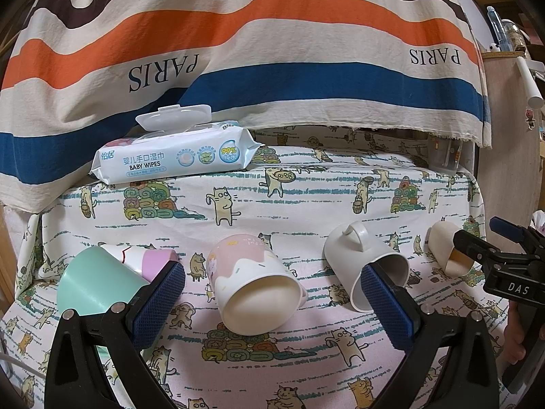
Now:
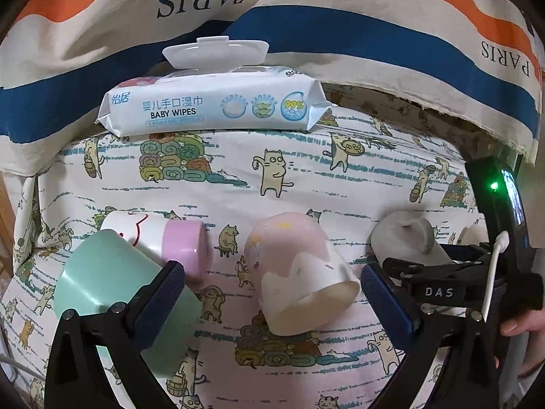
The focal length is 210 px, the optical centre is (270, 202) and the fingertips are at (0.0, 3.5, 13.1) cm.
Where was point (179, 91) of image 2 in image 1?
[148, 149]
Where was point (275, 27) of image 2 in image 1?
[219, 88]
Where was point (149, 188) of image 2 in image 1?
[132, 225]
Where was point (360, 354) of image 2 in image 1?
[318, 349]
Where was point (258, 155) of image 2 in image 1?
[209, 193]
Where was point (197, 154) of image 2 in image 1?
[165, 196]
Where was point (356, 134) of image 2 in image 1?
[293, 166]
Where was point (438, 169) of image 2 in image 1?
[376, 178]
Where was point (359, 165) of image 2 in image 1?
[293, 190]
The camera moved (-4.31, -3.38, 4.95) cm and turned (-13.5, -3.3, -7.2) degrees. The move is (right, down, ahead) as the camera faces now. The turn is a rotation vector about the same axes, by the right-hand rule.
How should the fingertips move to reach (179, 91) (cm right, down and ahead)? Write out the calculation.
Same point in image 1: (148, 149)
Lens distortion: too large to triangulate
Depth ≈ 13.9 cm
Right of the camera ≈ -7.3 cm
Down from the camera ≈ -8.8 cm
From the fingertips = (right, down, depth) - fingertips = (-7.3, -8.8, 13.9) - (0.0, 3.5, 13.1) = (-7.3, -12.3, 0.8) cm
Between the fingers? no
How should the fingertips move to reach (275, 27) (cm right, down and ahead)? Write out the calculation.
Same point in image 1: (219, 88)
Lens distortion: too large to triangulate
Depth ≈ 17.9 cm
Right of the camera ≈ 0.5 cm
Down from the camera ≈ -20.1 cm
From the fingertips = (right, down, depth) - fingertips = (0.5, -20.1, 17.9) - (0.0, 3.5, 13.1) = (0.5, -23.6, 4.8) cm
Between the fingers? no
